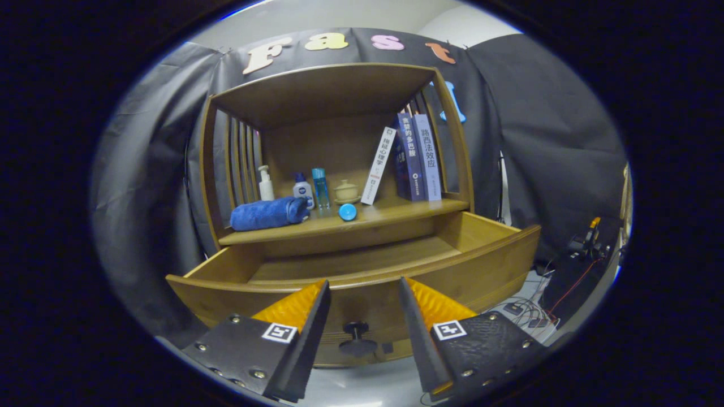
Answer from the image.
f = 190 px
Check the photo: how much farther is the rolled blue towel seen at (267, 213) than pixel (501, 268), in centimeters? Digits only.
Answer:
18.0
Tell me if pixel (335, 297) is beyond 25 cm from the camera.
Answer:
no
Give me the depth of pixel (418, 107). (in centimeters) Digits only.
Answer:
46.2
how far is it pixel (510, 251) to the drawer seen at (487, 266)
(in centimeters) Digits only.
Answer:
4.0
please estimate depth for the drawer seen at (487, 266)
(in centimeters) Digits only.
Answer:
16.2
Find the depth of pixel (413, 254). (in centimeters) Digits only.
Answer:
40.0
